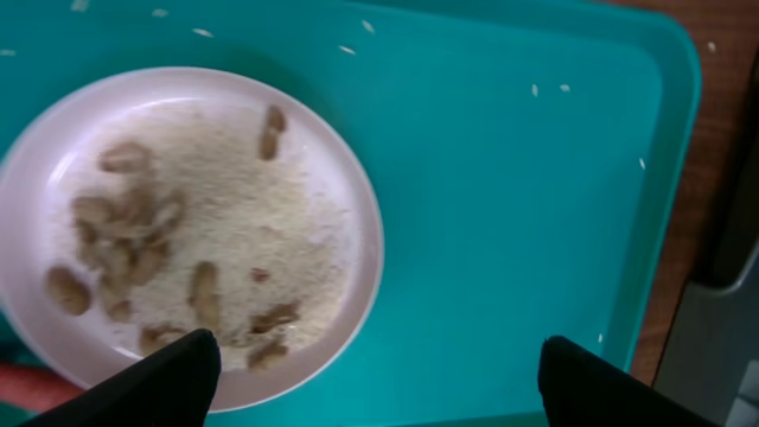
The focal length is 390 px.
To center the gripper on the white bowl at (x=80, y=356), go left or right? Tell me briefly.
Left, that's it.

I need the approach-axis distance from the fingertips to the white bowl at (x=80, y=356). Answer in mm. Tell me briefly.
75 millimetres in the pointing direction.

Tell me whether the white bowl at (x=80, y=356) is above or below the gripper axis in the wrist view, and how far. Answer in mm. Answer in a sentence.
Shift 82 millimetres down to line up.

